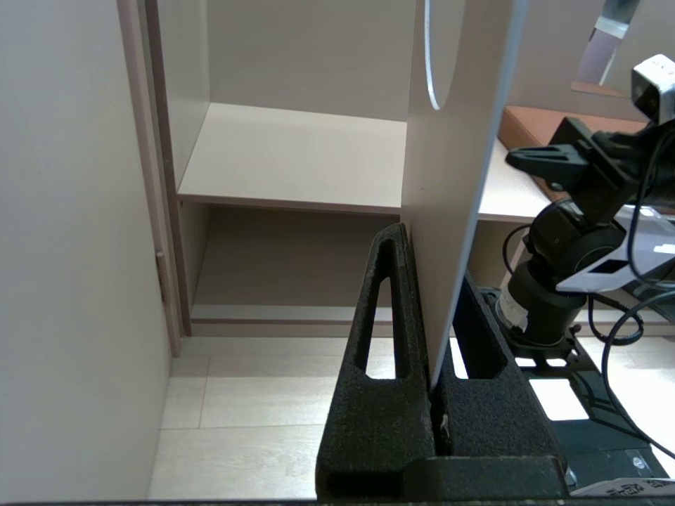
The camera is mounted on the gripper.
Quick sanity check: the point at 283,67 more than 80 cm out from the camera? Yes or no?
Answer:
yes
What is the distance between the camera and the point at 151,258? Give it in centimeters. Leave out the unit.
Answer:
83.5
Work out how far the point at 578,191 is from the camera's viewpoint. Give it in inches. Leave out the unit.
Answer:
16.0
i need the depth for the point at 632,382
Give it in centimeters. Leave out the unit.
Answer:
115.9
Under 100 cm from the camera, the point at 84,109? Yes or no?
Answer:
yes
